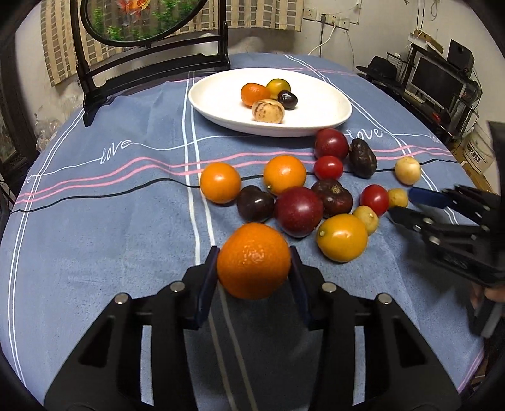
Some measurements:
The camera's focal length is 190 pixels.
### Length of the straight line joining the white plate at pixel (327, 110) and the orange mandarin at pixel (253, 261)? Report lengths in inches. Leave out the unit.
11

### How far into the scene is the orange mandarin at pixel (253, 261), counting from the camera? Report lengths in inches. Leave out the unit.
4

